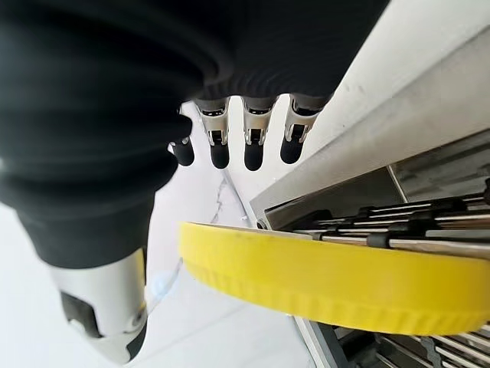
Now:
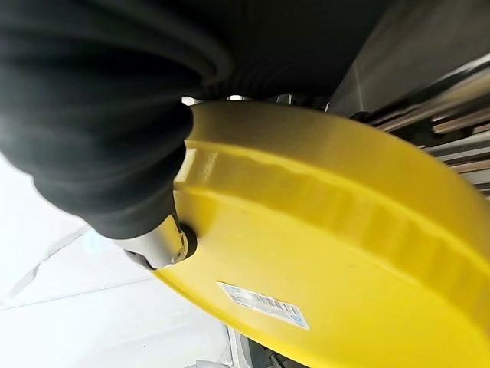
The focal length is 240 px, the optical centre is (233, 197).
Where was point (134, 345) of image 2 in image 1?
out of view
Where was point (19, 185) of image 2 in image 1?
hidden
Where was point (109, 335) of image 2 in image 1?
out of view
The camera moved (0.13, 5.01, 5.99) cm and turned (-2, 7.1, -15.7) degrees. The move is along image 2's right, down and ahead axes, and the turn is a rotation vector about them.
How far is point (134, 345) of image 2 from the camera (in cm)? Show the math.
In image 1: out of view, so can't triangulate
Depth by eye ≈ 39.2 cm
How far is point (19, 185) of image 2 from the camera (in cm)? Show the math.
In image 1: hidden, so can't triangulate
Depth by eye ≈ 34.7 cm
